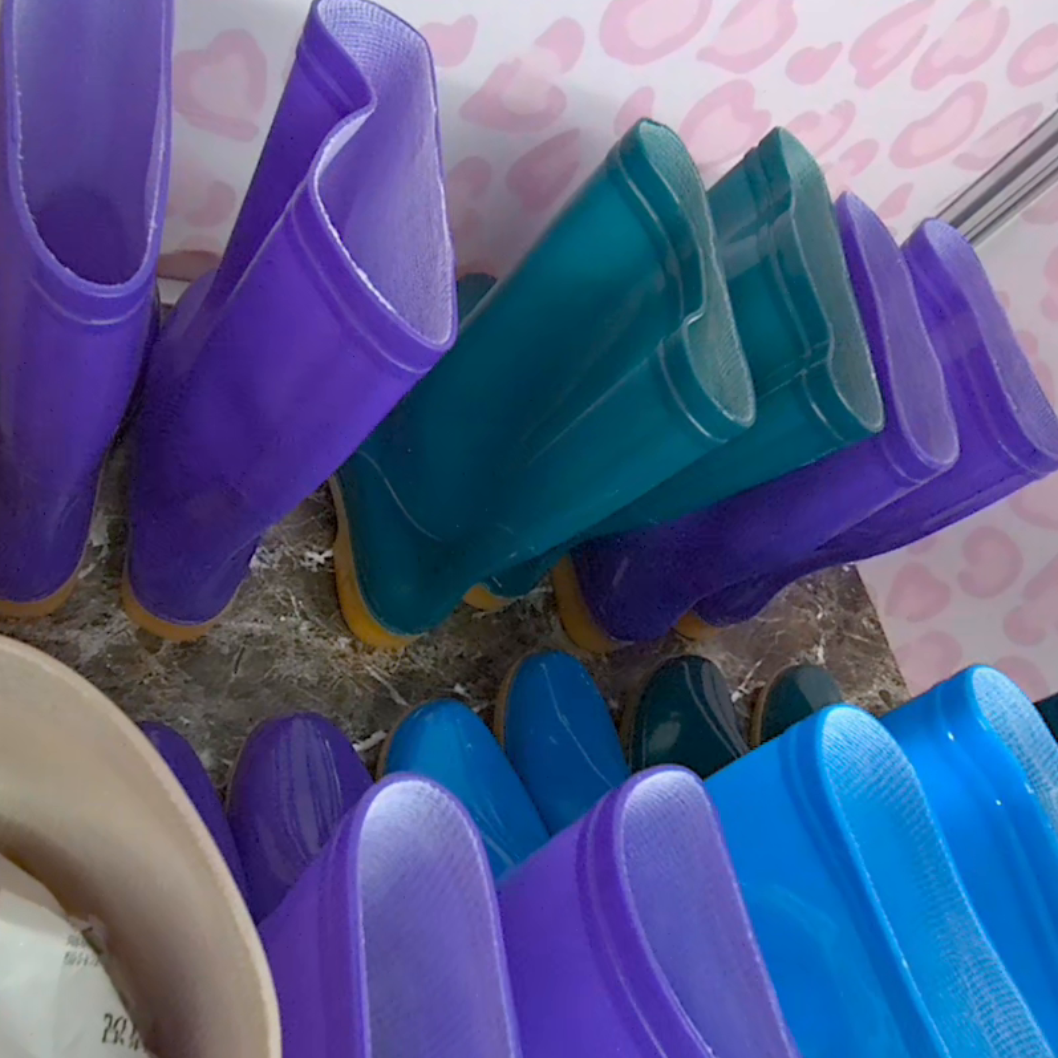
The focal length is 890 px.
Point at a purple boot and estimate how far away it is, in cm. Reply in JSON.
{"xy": [320, 317], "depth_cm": 28.8}
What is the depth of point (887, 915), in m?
0.270
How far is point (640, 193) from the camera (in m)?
0.399
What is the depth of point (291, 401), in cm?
31.7
